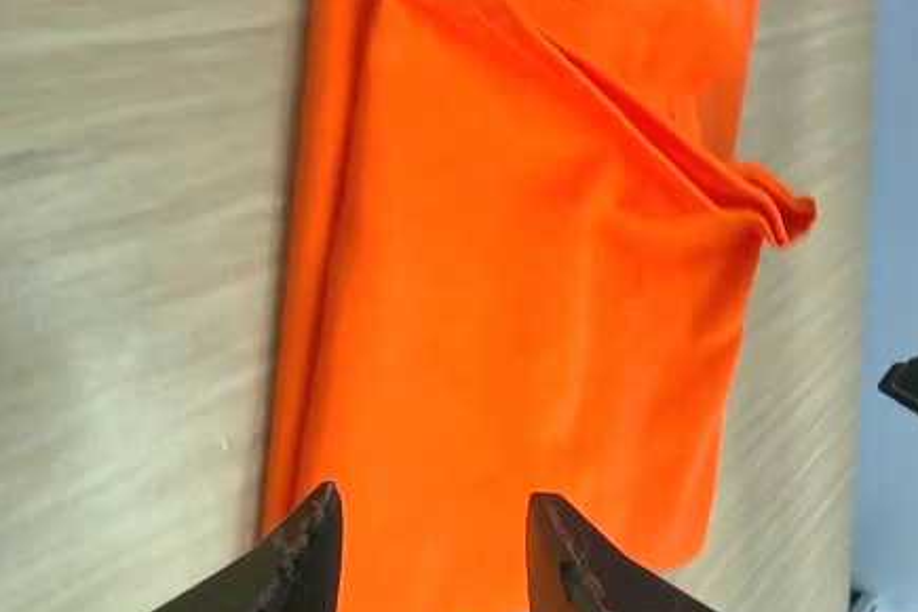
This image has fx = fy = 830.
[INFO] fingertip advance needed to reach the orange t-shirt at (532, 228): 13.0 centimeters.
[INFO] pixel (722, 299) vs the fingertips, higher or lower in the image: Higher.
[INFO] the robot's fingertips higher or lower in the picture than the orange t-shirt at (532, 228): Lower.
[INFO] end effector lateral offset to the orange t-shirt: Right by 2.8 centimeters.
